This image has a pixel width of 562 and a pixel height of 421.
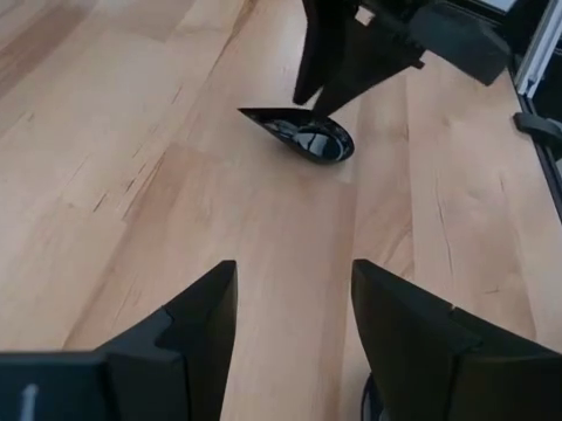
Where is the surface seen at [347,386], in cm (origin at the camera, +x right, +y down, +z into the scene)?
(3.5, 9.4, 20.2)

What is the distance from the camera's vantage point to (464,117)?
0.400 meters

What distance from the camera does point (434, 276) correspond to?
26.5 cm

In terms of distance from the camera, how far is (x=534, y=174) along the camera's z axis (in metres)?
0.379

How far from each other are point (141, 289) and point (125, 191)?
0.215 ft

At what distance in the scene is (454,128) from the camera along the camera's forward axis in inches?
15.04

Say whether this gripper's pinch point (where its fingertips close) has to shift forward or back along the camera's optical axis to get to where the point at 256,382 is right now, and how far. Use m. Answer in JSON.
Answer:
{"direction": "forward", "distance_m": 0.079}

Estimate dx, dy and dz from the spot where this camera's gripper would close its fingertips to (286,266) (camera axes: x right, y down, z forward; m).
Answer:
(-0.002, 0.014, 0.123)

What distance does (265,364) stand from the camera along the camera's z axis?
0.195 meters

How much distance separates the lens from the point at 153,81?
0.290 meters

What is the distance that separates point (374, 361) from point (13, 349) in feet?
0.533

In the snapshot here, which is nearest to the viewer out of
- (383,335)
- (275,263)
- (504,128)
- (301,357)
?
(383,335)

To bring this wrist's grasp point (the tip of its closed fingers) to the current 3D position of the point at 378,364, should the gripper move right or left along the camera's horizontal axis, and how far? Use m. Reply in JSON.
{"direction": "right", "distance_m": 0.018}

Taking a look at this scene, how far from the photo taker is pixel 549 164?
0.400 meters

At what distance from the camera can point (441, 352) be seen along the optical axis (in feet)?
0.207

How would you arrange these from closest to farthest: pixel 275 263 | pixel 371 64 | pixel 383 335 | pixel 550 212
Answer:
pixel 383 335 → pixel 275 263 → pixel 371 64 → pixel 550 212

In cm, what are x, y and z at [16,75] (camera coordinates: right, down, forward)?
(-18.3, -9.4, 25.2)

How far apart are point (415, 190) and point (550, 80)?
15.71 inches

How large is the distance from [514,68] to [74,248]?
550 mm

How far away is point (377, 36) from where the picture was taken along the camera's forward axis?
231mm

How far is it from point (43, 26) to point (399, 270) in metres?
0.325

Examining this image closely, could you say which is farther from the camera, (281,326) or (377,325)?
(281,326)

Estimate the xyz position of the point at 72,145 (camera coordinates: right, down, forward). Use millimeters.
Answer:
(-133, -41, 233)

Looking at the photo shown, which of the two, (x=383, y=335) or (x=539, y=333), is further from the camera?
(x=539, y=333)

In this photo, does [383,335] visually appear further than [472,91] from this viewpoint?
No

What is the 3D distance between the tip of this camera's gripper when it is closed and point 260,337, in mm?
106

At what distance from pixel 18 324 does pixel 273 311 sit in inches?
4.98
